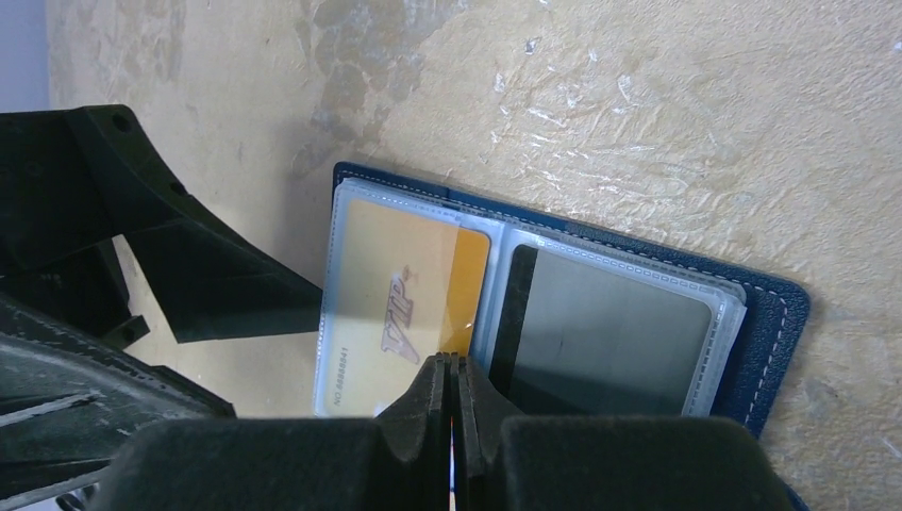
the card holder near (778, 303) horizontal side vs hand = right
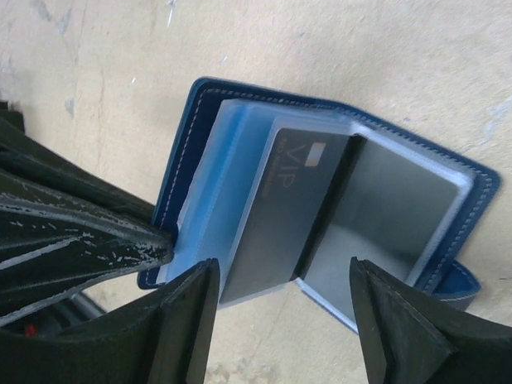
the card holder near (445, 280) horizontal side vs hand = right
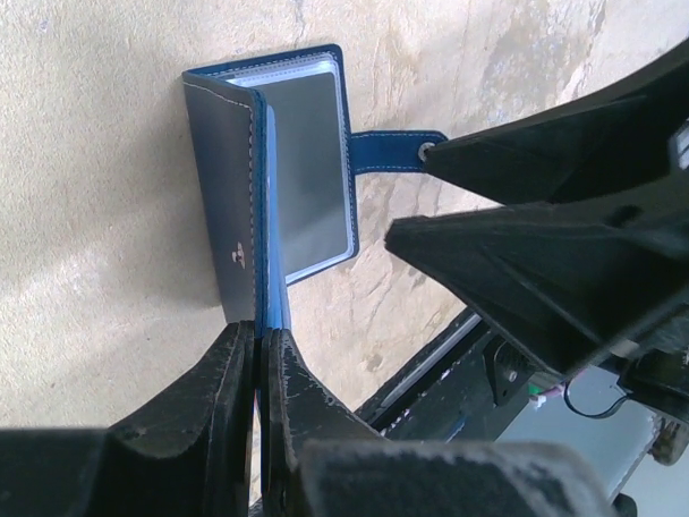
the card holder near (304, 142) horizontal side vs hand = right
